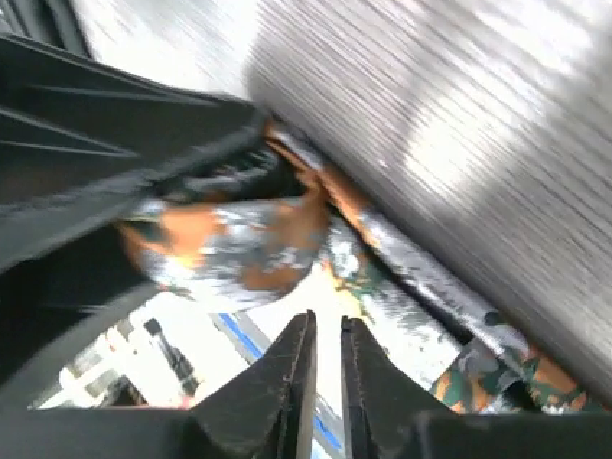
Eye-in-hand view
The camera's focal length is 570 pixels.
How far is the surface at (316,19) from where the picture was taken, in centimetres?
around 12.4cm
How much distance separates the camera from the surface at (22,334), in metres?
around 0.167m
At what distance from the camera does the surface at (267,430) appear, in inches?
around 2.8in
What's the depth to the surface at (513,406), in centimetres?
around 13.4cm
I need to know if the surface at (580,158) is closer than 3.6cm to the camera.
no
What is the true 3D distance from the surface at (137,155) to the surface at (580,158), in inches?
around 4.1in
